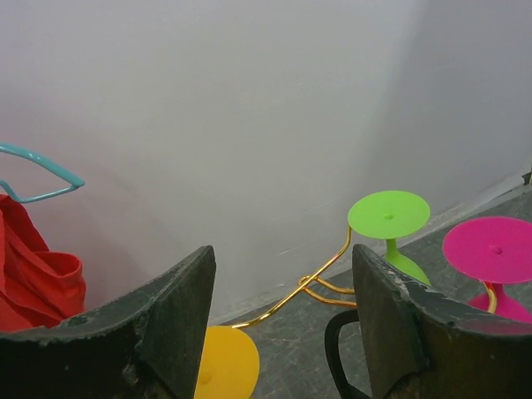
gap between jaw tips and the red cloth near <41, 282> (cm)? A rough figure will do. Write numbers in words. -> Thirty-one centimetres
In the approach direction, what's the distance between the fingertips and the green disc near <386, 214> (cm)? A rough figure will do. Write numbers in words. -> Twelve centimetres
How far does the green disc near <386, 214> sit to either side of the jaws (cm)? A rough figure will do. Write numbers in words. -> Right ten centimetres
